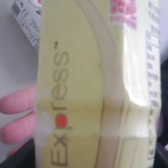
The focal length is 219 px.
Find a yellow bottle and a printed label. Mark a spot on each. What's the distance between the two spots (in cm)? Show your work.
Yellow bottle: at (94, 102), depth ≈ 8.2 cm
Printed label: at (26, 20), depth ≈ 27.9 cm
Offset in the image plane ≈ 13.0 cm
Depth offset = 27.9 − 8.2 = 19.7 cm
Distance = √(offset in the image plane² + depth offset²) = √(13.0² + 19.7²) = 23.6 cm
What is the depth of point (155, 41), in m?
0.10
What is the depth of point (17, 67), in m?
0.30
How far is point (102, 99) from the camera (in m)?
0.08
